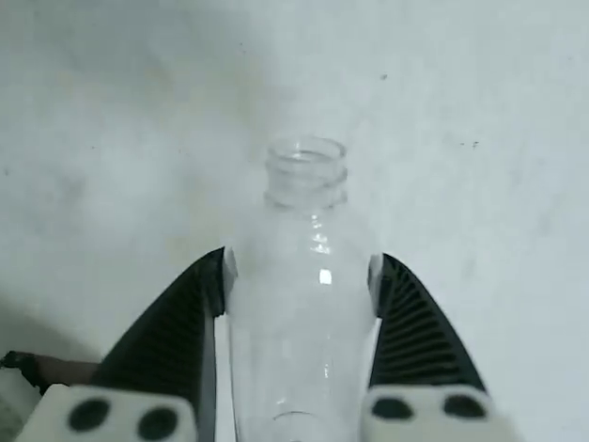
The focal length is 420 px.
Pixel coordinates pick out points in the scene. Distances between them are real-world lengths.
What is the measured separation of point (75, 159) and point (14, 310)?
0.090 m

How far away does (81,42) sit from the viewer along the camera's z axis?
0.163 m

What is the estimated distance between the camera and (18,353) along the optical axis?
0.224 metres

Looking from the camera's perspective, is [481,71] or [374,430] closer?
[374,430]

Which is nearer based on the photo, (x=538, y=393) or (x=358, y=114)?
(x=358, y=114)

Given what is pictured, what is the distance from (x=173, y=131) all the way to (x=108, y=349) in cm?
12.1

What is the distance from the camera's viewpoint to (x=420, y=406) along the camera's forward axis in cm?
7.5

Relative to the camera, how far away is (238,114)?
173 millimetres

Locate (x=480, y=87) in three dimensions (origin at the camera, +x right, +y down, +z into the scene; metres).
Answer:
(0.074, -0.053, 0.167)

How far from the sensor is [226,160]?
0.181 m

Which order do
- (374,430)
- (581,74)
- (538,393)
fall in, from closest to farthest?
(374,430) → (581,74) → (538,393)

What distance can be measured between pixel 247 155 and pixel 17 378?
17.7 cm

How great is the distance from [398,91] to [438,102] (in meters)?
0.017

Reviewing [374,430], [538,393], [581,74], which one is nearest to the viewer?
[374,430]

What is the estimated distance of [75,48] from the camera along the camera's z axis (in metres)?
0.164

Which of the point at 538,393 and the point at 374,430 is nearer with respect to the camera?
the point at 374,430

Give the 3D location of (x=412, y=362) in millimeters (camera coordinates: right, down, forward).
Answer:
(25, 30, 90)

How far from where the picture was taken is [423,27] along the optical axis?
0.159m

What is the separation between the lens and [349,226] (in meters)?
0.192

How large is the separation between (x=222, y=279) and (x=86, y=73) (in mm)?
103

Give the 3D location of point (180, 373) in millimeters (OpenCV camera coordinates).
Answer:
(-23, 31, 87)

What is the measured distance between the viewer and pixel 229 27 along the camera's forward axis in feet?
0.526

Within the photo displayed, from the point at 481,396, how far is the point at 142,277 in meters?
0.166
